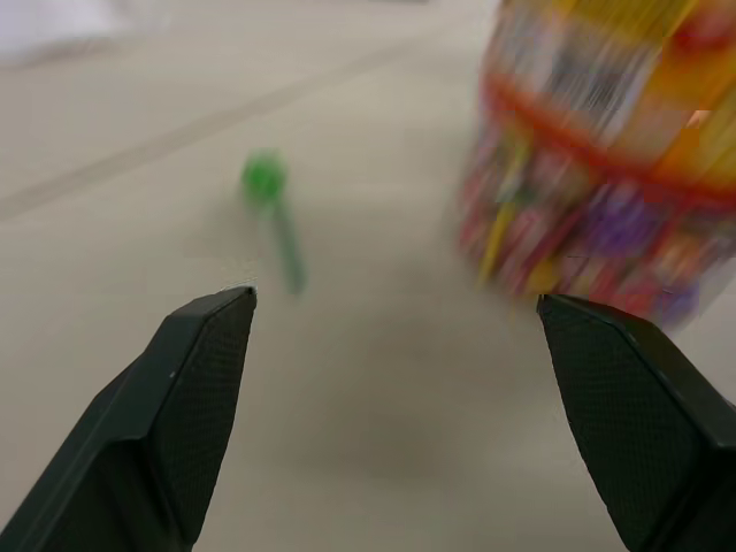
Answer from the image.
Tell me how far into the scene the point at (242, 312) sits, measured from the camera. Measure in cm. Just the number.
9.2
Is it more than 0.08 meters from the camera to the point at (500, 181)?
yep
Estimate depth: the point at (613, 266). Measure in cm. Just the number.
16.7
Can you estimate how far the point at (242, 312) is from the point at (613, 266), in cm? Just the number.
13.9
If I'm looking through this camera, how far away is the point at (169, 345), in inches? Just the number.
2.7
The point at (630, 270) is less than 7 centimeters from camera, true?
nope
